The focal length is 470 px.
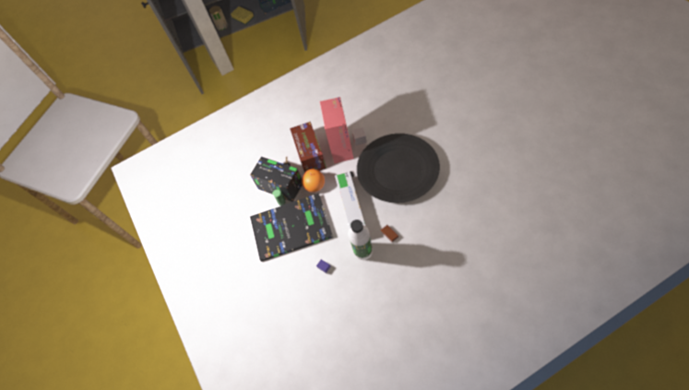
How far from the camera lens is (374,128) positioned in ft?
4.709

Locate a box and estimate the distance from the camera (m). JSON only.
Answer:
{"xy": [307, 147], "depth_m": 1.336}

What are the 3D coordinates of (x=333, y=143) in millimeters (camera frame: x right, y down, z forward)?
(-31, -143, 1307)

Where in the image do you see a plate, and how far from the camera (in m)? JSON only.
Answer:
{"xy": [397, 168], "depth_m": 1.350}

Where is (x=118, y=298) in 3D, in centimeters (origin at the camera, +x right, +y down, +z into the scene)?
(-96.6, 44.1, 201.1)

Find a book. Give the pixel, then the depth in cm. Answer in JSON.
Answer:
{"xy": [290, 227], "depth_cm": 129.0}

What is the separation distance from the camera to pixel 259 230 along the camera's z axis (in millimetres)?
1298

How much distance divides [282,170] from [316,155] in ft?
0.340

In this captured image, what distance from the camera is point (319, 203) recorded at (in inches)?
51.76

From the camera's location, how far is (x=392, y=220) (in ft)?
4.179

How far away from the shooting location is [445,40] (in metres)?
1.578

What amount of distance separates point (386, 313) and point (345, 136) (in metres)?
0.480

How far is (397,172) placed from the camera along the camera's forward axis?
1.342m

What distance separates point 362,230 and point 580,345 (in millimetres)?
506

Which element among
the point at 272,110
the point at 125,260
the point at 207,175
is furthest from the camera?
the point at 125,260

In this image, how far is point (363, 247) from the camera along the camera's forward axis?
1.161m

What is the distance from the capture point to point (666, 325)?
1.672m

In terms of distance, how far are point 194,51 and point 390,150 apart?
1.808 meters

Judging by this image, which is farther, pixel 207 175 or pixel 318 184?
pixel 207 175

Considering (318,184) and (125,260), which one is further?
(125,260)
